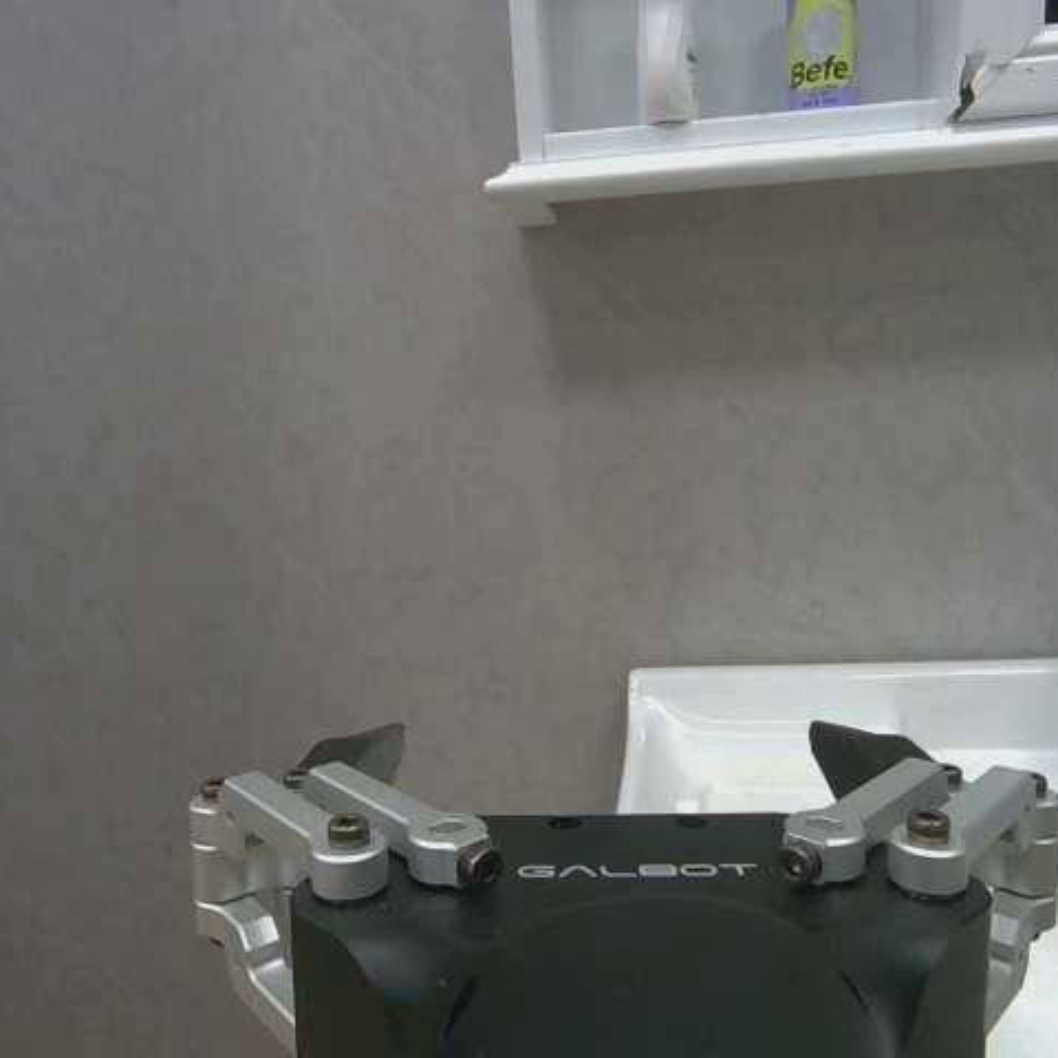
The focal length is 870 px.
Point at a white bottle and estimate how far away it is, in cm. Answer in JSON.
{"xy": [675, 67], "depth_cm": 54.9}
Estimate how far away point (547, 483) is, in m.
0.721
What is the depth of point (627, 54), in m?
0.644
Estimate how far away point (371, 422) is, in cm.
72.8
